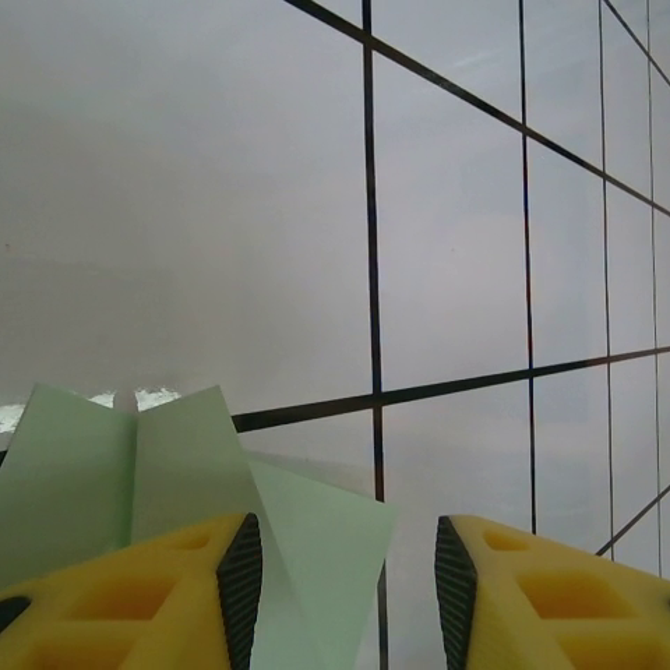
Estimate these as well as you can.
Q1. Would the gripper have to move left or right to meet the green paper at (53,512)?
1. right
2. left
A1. 2.

